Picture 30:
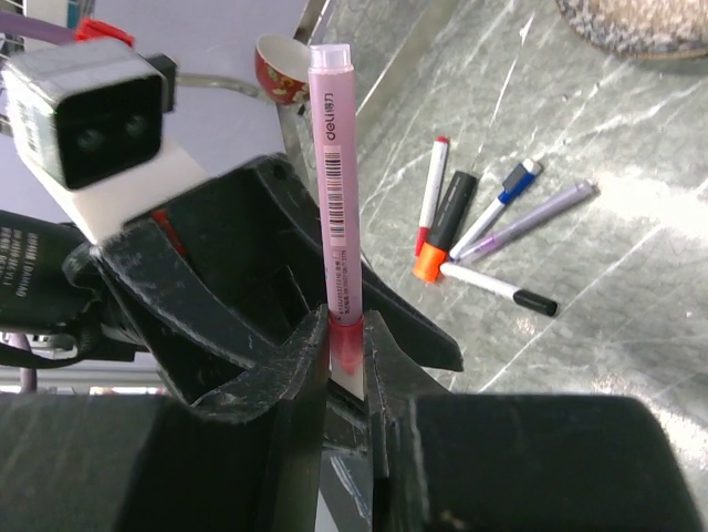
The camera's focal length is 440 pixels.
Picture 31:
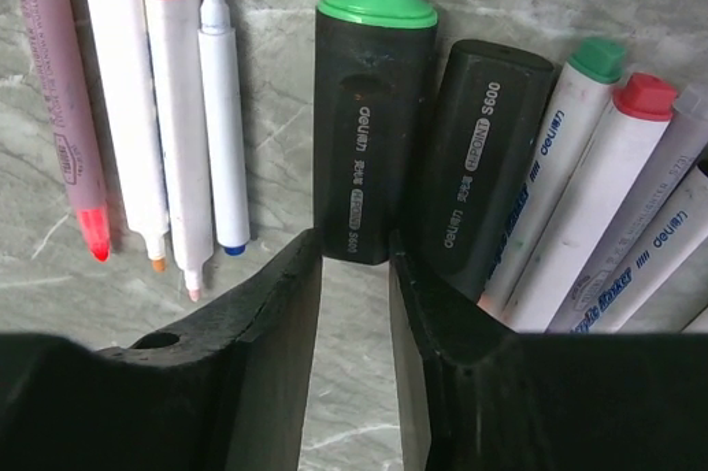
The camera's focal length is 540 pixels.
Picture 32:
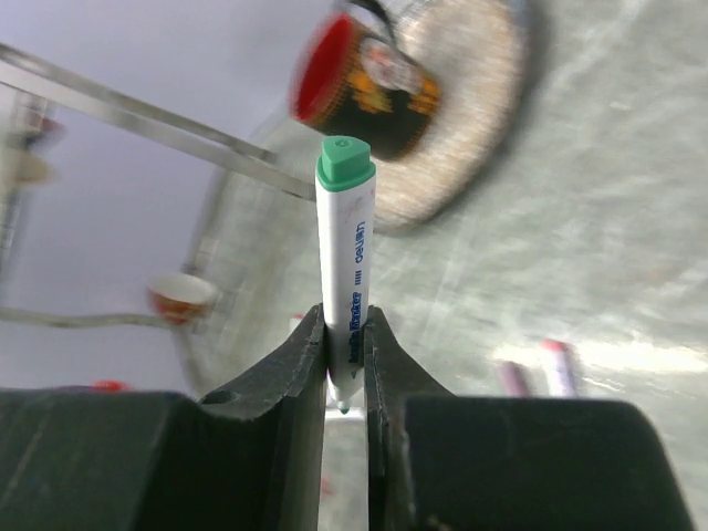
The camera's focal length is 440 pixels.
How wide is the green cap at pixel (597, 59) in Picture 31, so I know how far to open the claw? 11 millimetres
